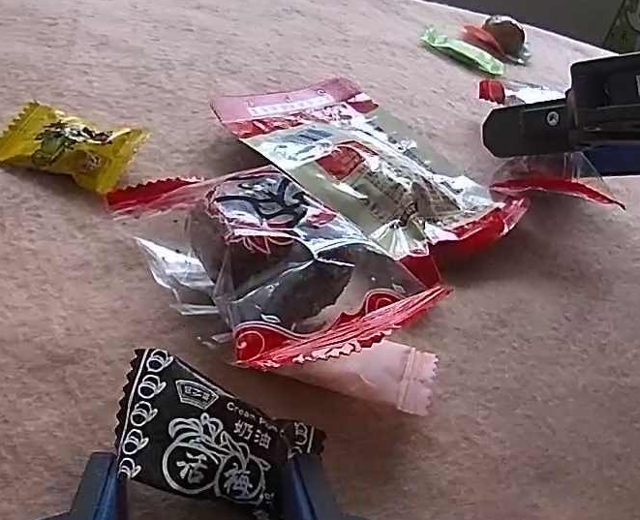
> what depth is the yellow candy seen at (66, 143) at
approx. 0.168 m
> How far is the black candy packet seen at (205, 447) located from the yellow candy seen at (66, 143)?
approx. 0.109 m
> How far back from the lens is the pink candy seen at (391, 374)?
approx. 0.140 m
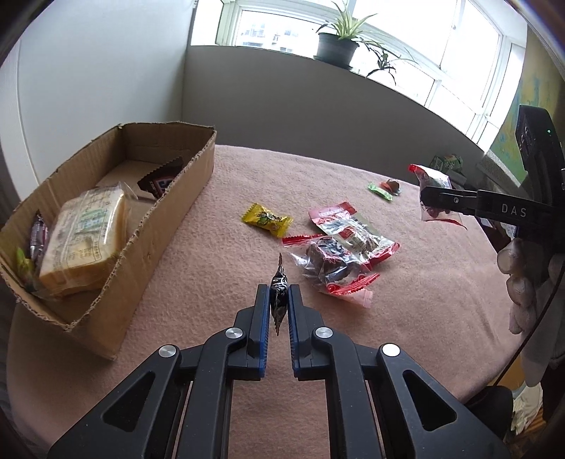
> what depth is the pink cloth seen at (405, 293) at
approx. 0.199 m
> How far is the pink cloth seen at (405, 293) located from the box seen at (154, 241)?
approx. 0.241 m
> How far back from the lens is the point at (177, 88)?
approx. 0.513 m
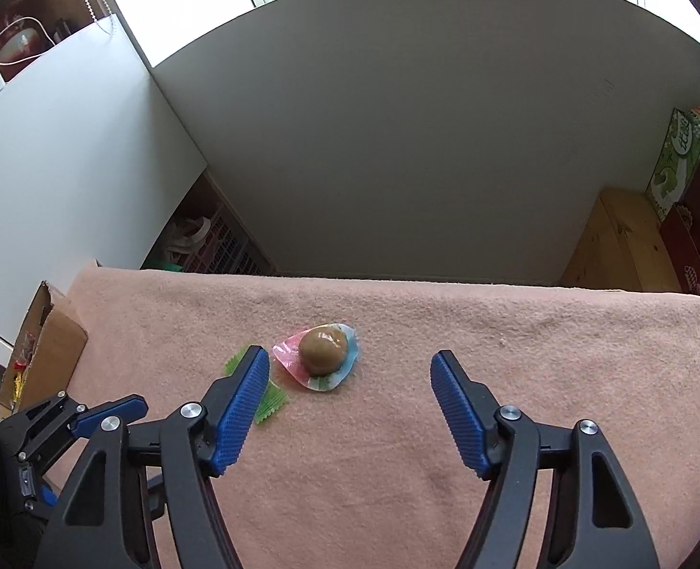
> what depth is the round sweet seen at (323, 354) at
approx. 0.151 m
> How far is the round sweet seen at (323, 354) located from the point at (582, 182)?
approx. 0.639 m
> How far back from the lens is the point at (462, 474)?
approx. 0.113 m
